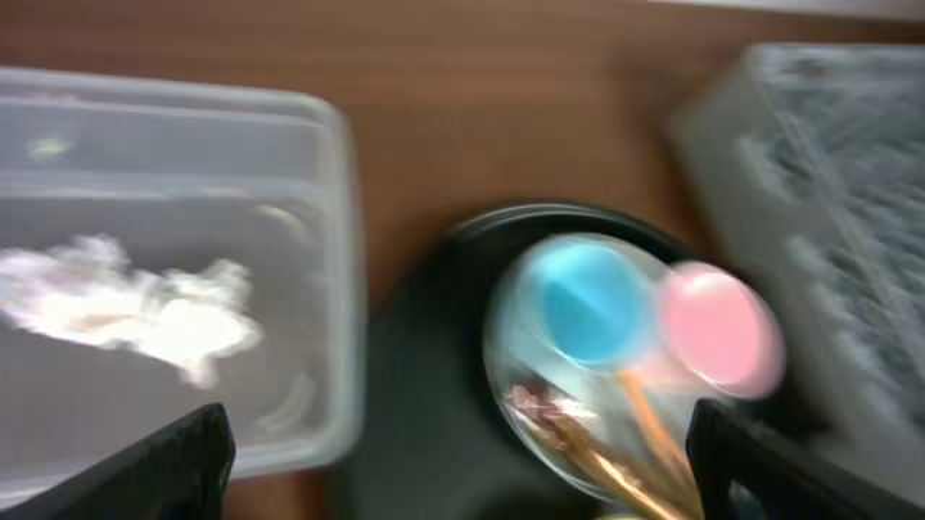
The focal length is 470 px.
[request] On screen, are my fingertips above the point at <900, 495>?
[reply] Yes
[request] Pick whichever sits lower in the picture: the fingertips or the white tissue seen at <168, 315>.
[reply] The fingertips
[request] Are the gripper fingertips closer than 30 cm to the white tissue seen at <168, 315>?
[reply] Yes
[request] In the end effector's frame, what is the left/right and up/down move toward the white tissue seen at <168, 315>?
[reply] 15.9 cm to the left / 6.5 cm down
